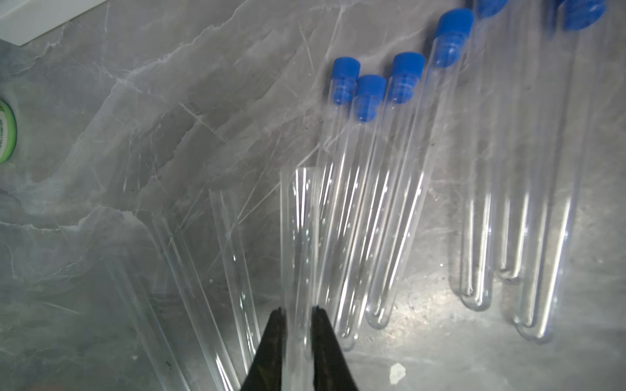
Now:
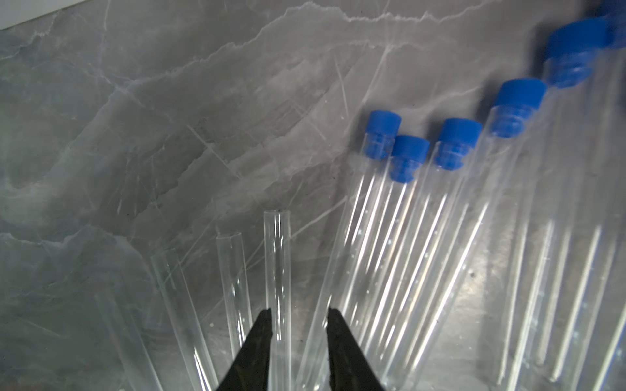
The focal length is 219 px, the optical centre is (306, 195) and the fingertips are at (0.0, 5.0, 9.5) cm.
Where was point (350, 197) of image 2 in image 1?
[323, 143]
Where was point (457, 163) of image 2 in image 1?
[407, 93]
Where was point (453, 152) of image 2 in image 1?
[403, 84]
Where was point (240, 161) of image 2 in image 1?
[226, 127]
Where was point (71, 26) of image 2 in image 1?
[78, 34]
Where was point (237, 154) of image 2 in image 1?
[223, 121]
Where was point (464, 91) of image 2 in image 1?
[410, 34]
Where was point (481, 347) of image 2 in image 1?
[451, 263]
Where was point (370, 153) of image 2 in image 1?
[337, 97]
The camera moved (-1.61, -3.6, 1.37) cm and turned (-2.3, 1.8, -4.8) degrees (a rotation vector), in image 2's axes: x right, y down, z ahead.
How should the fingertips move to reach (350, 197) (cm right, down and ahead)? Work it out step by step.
Same point in image 1: (323, 143)
Lens distortion: small
Corrected for the turn = (323, 143) rotated by (2.3, -1.8, 4.8) degrees = (321, 135)
Disparity in y = 135 - 197 = -62 px
Pixels from centre = 135 - 195 = -60 px
Depth = (focal length · move down - pixels from centre · move ahead) / disparity = (219 · (-3.6) - (-60) · 1.37) / (-62) = (-788.4 - (-82.2)) / (-62) = -706.2 / (-62) = 11.4 cm
Right of the camera = (x - centre x) · depth / focal length = (350 - 306) · 11.4 / 219 = 2.3 cm
Down from the camera = (y - centre y) · depth / focal length = (197 - 195) · 11.4 / 219 = 0.1 cm
Offset = (right, down, depth) - fingertips = (2.3, 0.1, 11.4) - (0.0, 5.0, 9.5) = (2.3, -4.9, 1.9) cm
If I closed now, would that point be between the fingertips? no
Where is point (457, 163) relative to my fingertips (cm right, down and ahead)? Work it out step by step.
Same point in image 1: (407, 93)
Lens distortion: small, but non-square pixels can throw off triangulation
Depth ≈ 10.3 cm
Right of the camera = (x - centre x) · depth / focal length = (457 - 306) · 10.3 / 219 = 7.1 cm
Down from the camera = (y - centre y) · depth / focal length = (163 - 195) · 10.3 / 219 = -1.5 cm
Offset = (right, down, depth) - fingertips = (7.1, -1.5, 10.3) - (0.0, 5.0, 9.5) = (7.1, -6.5, 0.8) cm
If I closed now, would that point be between the fingertips? no
